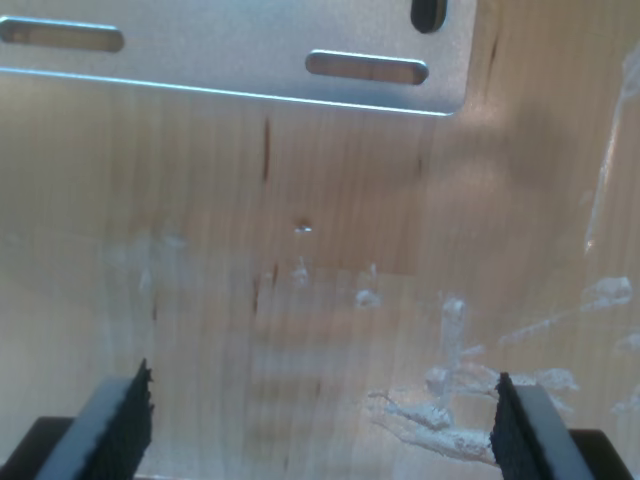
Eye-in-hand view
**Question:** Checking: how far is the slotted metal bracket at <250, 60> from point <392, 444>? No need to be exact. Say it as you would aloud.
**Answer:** eleven centimetres

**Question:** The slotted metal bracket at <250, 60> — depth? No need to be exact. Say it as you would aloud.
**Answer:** fifteen centimetres

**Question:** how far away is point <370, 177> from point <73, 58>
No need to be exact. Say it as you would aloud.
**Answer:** eight centimetres

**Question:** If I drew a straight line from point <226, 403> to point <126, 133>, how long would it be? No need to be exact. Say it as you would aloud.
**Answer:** eight centimetres

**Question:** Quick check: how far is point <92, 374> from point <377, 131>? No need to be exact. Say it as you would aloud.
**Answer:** ten centimetres

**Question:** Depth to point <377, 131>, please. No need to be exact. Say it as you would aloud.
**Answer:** sixteen centimetres

